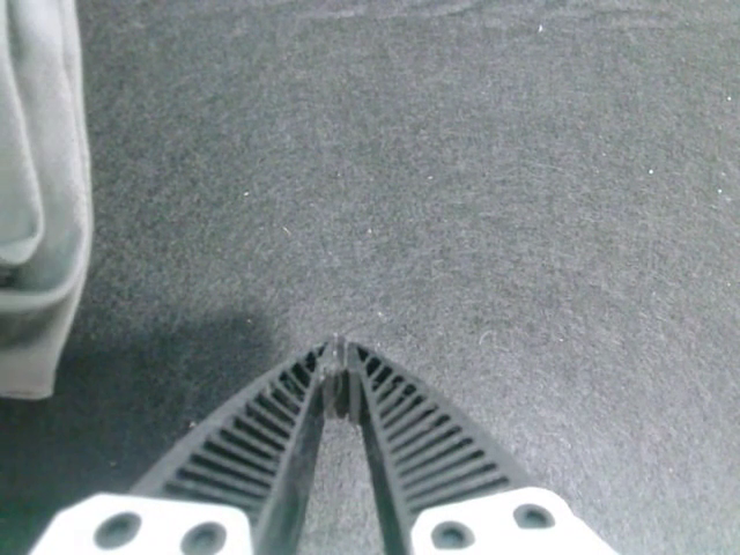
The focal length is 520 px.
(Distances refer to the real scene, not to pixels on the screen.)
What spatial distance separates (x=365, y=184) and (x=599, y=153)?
0.089 m

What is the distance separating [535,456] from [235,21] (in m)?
0.165

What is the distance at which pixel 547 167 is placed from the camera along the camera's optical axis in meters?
0.184

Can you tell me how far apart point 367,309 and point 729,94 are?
17.6 cm

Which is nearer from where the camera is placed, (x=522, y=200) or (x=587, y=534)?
(x=587, y=534)

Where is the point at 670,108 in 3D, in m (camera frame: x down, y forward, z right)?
(-0.062, 0.202, 0.117)

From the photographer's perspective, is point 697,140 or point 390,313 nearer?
point 390,313

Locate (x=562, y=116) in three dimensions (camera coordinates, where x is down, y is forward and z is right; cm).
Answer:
(-5.6, 19.0, 7.1)

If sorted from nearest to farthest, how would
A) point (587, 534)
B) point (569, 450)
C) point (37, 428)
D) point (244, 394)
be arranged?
point (587, 534) < point (244, 394) < point (37, 428) < point (569, 450)

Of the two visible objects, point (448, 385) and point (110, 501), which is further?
point (448, 385)

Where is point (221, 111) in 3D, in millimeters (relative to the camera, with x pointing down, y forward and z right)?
(-48, 160, -43)

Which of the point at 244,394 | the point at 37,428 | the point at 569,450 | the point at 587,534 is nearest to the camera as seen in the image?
the point at 587,534

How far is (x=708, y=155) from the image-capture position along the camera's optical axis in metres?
0.202

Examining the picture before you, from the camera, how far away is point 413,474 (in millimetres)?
87

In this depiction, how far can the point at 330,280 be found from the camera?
0.158m

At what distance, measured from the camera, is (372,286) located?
161 millimetres

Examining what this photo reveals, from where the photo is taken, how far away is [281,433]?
0.327 ft

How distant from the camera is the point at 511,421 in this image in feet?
0.537

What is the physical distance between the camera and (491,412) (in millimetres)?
163

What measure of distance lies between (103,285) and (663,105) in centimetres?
20.5

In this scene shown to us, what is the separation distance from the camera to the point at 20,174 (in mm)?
135

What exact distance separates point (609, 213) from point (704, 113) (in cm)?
6.5

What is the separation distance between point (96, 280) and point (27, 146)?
3.9 cm
